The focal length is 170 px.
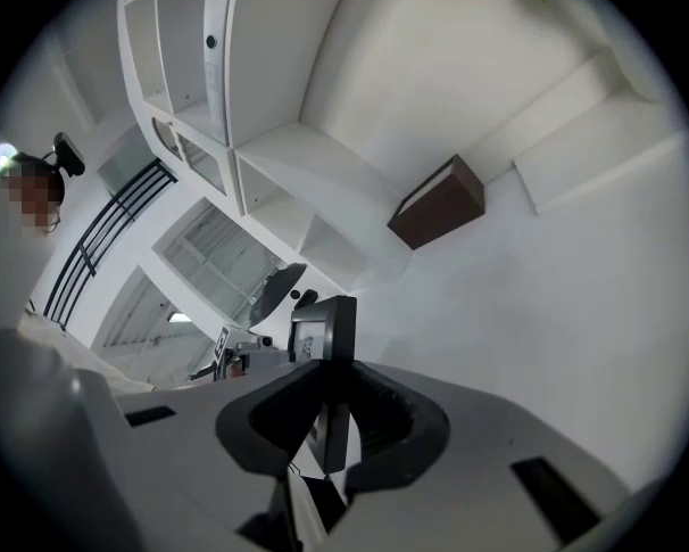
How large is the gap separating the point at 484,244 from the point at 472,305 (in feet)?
0.362

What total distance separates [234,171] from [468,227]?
562 mm

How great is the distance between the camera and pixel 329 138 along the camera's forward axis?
0.427 meters

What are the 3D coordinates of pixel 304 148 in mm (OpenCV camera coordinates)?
(-103, -332, 381)

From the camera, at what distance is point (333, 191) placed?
38.0cm

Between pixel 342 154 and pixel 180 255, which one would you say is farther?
pixel 180 255

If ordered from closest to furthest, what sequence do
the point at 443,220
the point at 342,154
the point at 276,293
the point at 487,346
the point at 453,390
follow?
the point at 453,390, the point at 487,346, the point at 443,220, the point at 342,154, the point at 276,293

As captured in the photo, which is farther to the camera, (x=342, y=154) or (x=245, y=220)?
(x=245, y=220)

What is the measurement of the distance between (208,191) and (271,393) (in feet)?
6.134

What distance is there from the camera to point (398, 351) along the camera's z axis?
0.245m

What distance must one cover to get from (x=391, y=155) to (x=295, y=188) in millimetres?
271

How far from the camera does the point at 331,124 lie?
1.291 ft

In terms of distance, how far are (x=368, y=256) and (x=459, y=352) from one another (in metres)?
0.270

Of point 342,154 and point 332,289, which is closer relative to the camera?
point 342,154

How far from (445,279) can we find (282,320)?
2.556ft

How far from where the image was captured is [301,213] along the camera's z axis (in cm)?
62.9

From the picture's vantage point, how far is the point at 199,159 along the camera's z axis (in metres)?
0.408

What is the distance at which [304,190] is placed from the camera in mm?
350

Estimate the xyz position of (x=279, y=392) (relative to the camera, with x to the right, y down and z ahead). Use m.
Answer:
(-0.030, 0.053, 0.067)

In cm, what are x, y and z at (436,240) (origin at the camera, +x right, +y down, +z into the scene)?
(20.8, -8.0, 36.2)

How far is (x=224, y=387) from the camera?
59 millimetres

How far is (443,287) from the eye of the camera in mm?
251

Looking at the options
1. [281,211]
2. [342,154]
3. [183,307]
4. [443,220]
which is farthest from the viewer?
[183,307]
